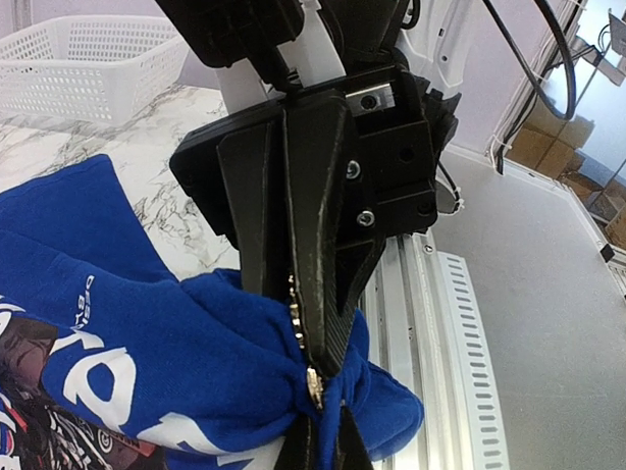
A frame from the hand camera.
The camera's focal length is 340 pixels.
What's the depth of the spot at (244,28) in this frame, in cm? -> 8.9 centimetres
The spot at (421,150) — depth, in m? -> 0.128 metres
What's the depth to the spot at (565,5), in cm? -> 38.9 centimetres
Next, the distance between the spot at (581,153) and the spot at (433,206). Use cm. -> 299.2 centimetres
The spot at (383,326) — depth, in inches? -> 11.1 inches
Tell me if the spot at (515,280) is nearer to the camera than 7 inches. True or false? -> False
